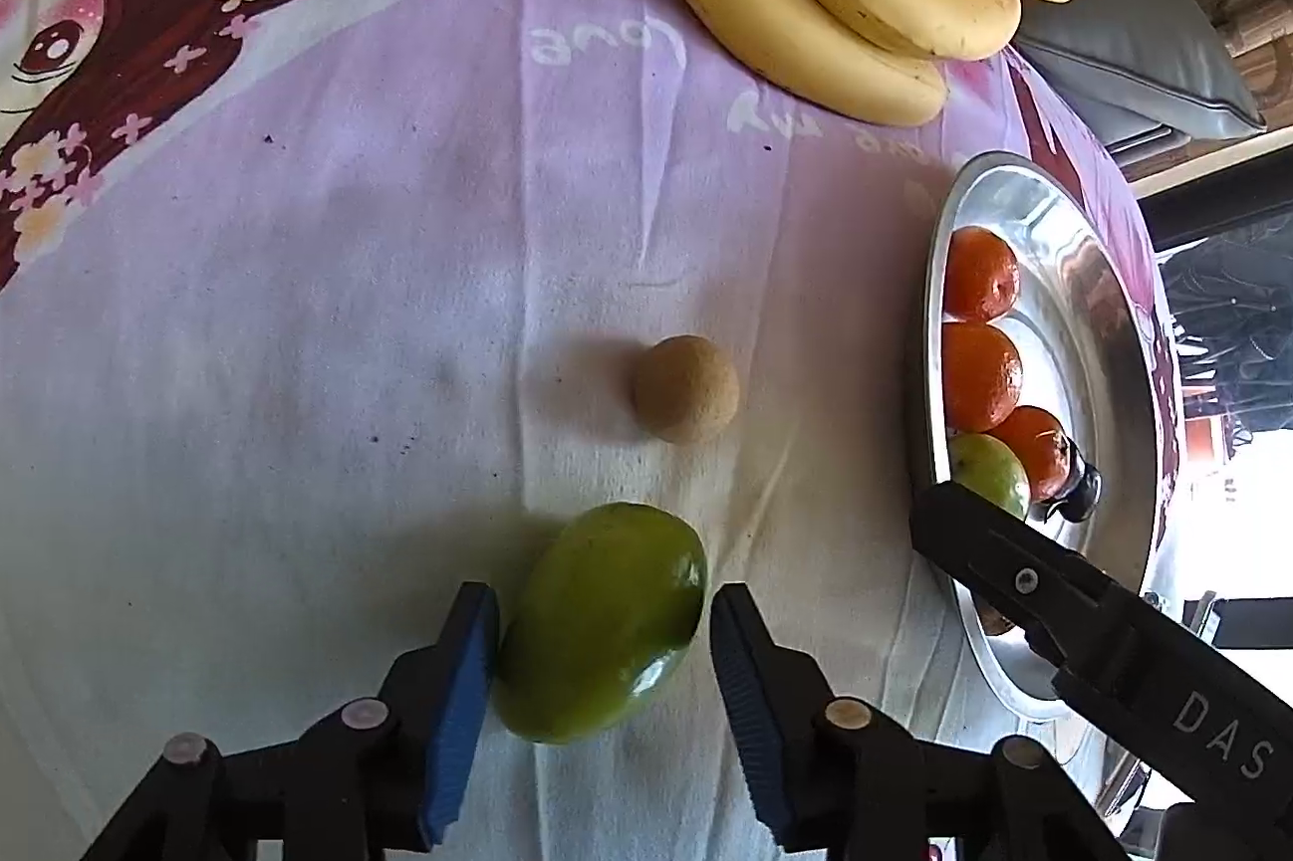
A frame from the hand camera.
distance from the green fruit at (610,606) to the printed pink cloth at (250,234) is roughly 0.112 m
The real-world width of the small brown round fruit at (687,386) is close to 0.026 m.
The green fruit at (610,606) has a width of 0.035 m.
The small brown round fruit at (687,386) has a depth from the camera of 0.139 m.
